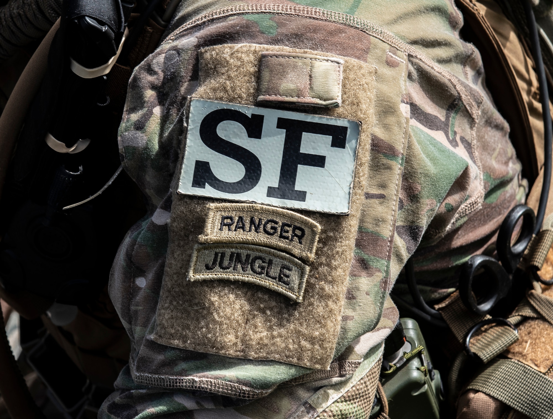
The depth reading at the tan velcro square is 0.383 metres.
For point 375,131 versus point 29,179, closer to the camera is point 375,131.
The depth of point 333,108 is 0.386 metres.
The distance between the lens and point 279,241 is 0.383 metres.
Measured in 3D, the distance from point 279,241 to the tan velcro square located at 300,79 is 0.085 metres.
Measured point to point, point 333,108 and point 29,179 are 0.204 metres apart.
